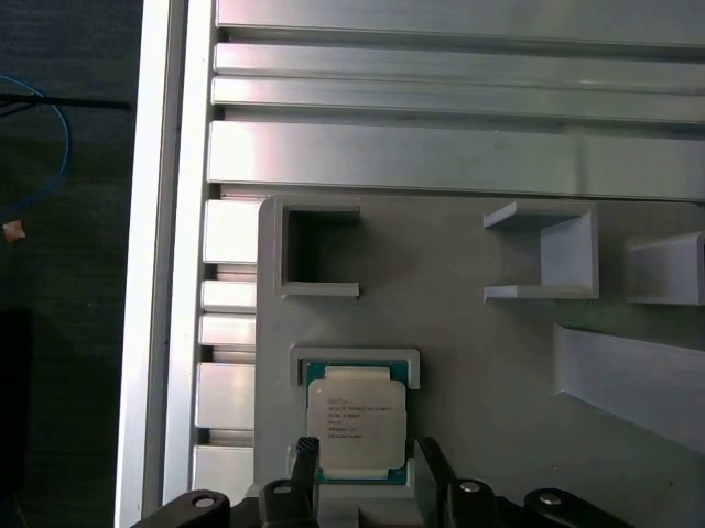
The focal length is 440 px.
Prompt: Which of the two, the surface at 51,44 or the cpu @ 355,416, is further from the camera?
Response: The surface at 51,44 lies farther out.

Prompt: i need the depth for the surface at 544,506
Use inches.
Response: About 3.9 in from the camera.

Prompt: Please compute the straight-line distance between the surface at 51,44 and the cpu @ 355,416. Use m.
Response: It comes to 1.325 m.

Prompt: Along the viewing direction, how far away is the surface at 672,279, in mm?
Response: That's 181 mm.

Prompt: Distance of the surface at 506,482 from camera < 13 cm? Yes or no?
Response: No.

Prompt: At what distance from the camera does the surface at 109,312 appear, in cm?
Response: That's 104.6 cm.

